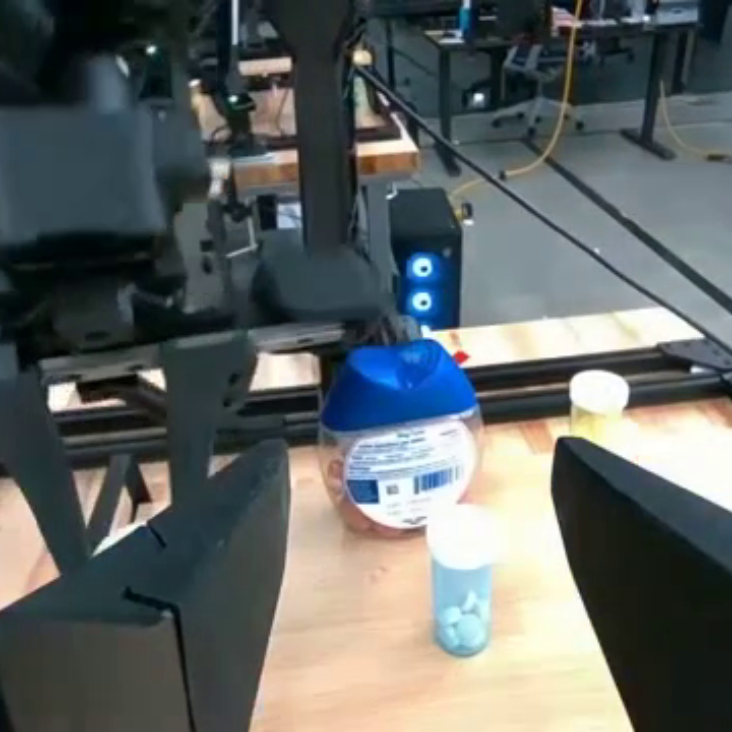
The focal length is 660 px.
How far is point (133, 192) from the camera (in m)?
0.163
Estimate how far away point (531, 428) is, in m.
0.614
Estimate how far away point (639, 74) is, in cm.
447.4
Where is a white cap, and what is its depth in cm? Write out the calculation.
Pixel: (596, 387)
Opposite edges: (570, 392), (629, 392)
Apparent size = 629 − 570 = 59 px
True size ≈ 2.7 cm
Depth = focal length × true size / apparent size = 660 × 2.7 / 59 = 30.2 cm
